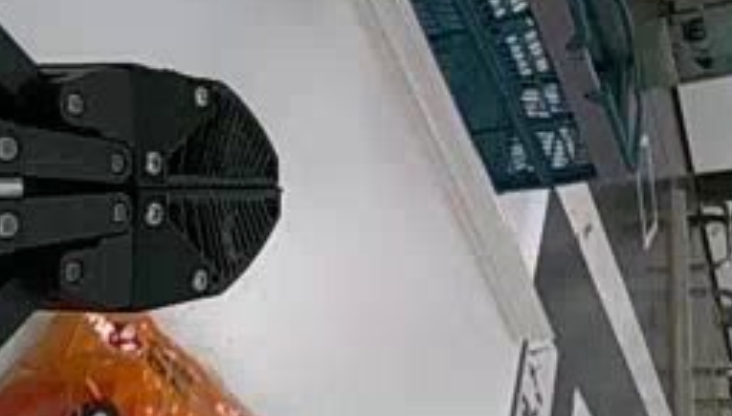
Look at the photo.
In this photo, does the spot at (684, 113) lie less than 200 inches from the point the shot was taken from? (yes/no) No.
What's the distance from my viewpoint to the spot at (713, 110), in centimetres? About 842 centimetres.
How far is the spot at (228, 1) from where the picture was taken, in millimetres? About 384 millimetres.
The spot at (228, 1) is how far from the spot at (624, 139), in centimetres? About 40 centimetres.
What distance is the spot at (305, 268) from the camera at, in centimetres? About 42 centimetres.
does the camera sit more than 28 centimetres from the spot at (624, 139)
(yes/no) Yes.
